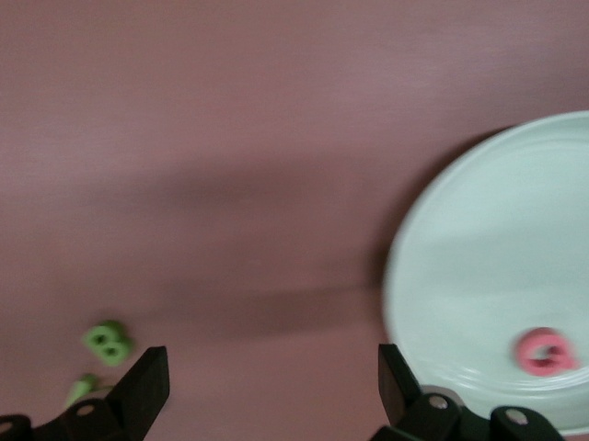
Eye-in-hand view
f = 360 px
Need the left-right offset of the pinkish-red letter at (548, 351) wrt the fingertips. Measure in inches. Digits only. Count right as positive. +6.9
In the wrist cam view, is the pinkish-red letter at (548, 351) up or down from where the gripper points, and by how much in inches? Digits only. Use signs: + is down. +1.3
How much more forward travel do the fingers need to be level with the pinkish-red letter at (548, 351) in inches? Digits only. 2.4
